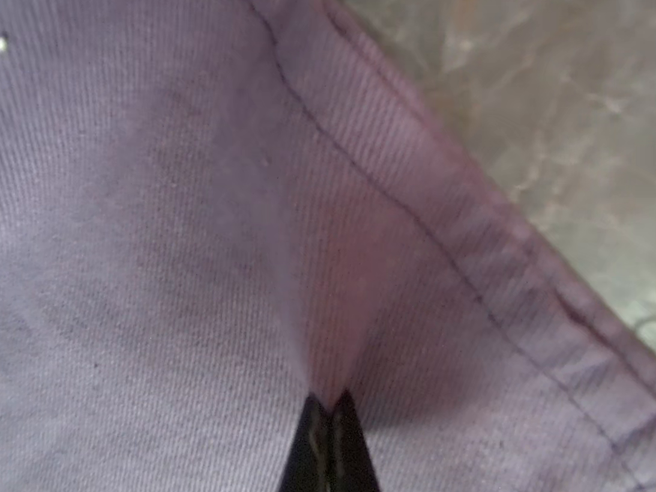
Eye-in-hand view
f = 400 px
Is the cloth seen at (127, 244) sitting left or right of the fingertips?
The answer is left.
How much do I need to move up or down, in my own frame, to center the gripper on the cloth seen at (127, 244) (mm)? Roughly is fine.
It's 34 millimeters up.
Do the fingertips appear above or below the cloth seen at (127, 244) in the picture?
The fingertips appear below the cloth seen at (127, 244) in the picture.
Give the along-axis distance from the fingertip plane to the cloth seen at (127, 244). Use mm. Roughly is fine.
18 millimeters ahead.
